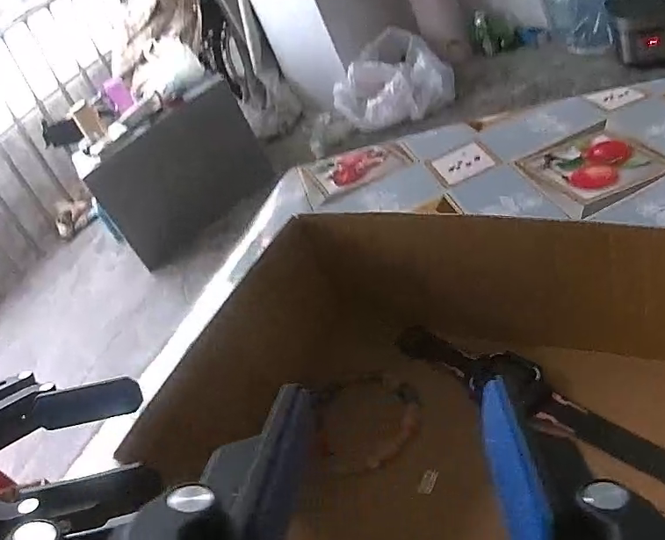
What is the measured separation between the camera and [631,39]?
1424 mm

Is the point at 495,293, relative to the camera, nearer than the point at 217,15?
Yes

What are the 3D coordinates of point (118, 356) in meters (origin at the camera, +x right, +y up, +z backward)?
(-0.608, -0.242, -1.432)

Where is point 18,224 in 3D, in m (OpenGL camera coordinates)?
(-1.510, 0.211, -2.268)

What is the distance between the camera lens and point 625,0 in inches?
58.35

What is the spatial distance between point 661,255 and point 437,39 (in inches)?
76.99

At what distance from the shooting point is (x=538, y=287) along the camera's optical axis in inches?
12.49

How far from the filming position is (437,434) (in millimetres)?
339

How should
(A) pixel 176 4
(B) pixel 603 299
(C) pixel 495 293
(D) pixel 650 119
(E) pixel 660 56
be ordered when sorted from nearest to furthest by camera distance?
(B) pixel 603 299, (C) pixel 495 293, (D) pixel 650 119, (E) pixel 660 56, (A) pixel 176 4

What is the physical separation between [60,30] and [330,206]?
241.2 centimetres

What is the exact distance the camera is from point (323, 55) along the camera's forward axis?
1.86 m

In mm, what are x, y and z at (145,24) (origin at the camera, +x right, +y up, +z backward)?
(-743, 936, -1852)

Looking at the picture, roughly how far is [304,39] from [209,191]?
665 millimetres

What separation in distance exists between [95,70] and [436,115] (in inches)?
71.02

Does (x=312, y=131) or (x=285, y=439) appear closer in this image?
(x=285, y=439)

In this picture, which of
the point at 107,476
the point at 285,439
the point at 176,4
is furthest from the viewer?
the point at 176,4

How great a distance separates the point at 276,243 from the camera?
1.250 ft

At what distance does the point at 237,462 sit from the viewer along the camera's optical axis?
0.09 m

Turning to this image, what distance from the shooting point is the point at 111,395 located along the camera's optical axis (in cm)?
23.6

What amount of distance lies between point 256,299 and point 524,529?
0.997ft

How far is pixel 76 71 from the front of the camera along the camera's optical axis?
2379 mm

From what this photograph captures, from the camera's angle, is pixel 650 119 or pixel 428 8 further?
pixel 428 8

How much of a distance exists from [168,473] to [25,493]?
16.0 cm
